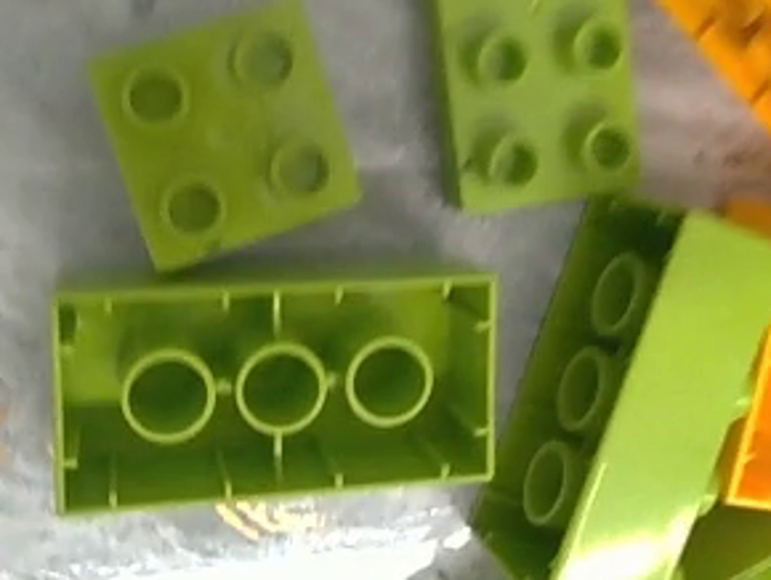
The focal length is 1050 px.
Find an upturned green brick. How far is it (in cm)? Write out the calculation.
Location: (275, 389)
Edges: (54, 397), (493, 386)
Size in the image = √((493 - 54)² + (397 - 386)²) = 439 px
Actual size ≈ 6.5 cm
Depth = focal length × actual size / size in the image = 1050 × 6.5 / 439 = 15.5 cm
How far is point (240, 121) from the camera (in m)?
0.15
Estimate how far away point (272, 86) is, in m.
0.15
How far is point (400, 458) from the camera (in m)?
0.16
